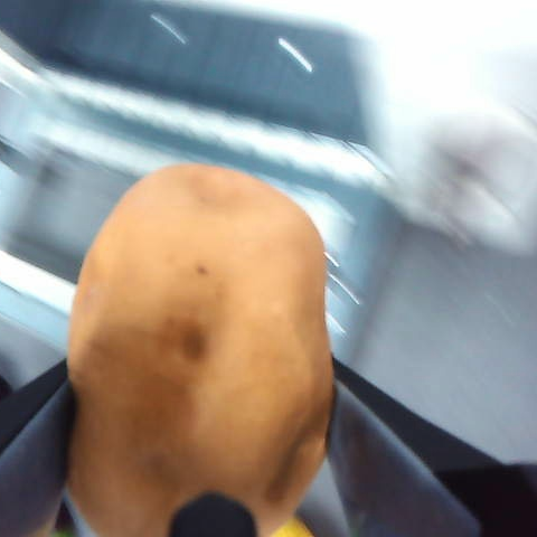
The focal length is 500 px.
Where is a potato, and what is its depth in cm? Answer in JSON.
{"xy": [201, 364], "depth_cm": 8.9}
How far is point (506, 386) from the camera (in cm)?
28.8
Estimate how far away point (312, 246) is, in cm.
10.7
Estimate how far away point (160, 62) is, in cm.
34.4
